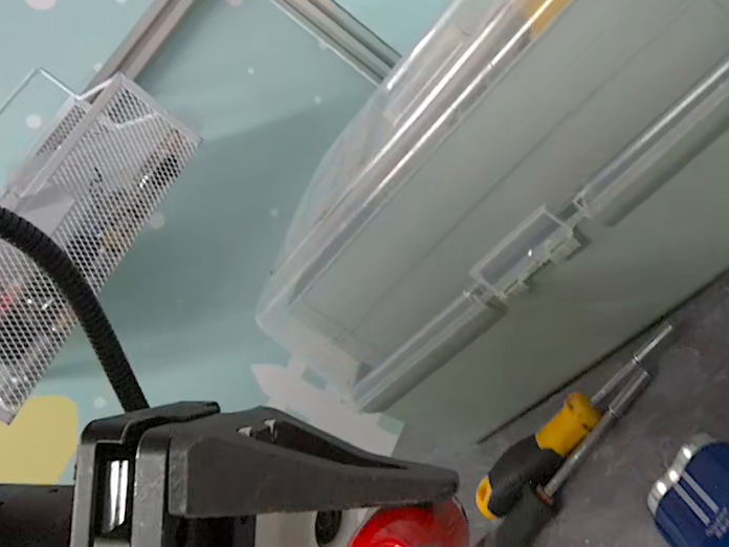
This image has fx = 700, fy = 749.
range to the surface at x=690, y=94: 35.1 cm
farther object (the surface at x=205, y=38 | the surface at x=517, y=525): the surface at x=205, y=38
the surface at x=225, y=353 depth (from camera): 76.5 cm
